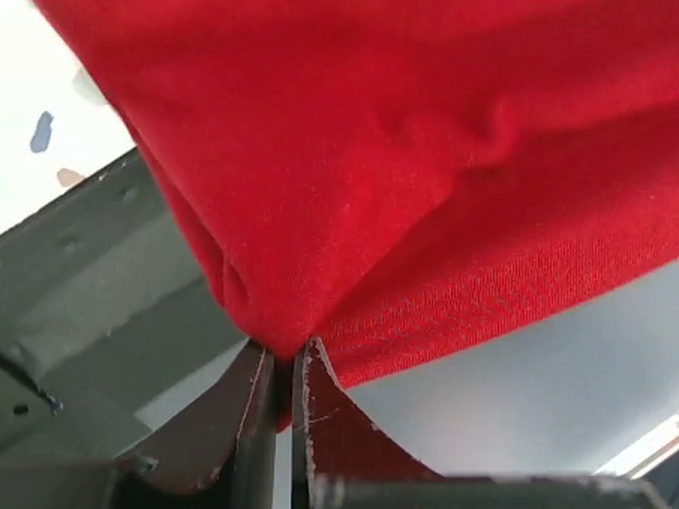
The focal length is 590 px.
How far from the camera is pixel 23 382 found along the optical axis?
24.9cm

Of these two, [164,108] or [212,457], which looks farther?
[164,108]

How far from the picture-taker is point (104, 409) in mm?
278

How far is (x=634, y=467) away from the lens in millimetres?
602

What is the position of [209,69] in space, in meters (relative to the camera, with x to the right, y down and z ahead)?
(-0.042, -0.060, 0.186)

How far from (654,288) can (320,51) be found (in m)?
0.348

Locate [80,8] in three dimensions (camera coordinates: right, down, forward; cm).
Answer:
(-8.0, -7.6, 17.5)

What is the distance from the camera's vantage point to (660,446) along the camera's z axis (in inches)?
23.71

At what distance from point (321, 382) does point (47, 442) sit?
0.223m

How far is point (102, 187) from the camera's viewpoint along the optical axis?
0.225 metres

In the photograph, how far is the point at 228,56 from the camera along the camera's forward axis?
0.188m

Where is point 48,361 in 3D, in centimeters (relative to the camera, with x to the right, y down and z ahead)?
(-12.8, 4.7, 25.2)

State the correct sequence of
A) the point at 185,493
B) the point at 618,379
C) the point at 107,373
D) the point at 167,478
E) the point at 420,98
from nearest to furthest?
the point at 185,493
the point at 167,478
the point at 420,98
the point at 107,373
the point at 618,379

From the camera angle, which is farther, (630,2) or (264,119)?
(630,2)

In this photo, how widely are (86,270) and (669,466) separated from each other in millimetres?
655

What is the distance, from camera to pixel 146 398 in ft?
0.938

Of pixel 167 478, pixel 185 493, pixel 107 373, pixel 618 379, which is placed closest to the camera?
pixel 185 493

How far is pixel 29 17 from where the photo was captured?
0.612ft

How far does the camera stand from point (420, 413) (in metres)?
0.391

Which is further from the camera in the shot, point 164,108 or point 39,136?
point 39,136

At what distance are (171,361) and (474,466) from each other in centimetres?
28.1

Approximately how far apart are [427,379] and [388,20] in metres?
0.240

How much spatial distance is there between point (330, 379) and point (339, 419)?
0.78 inches
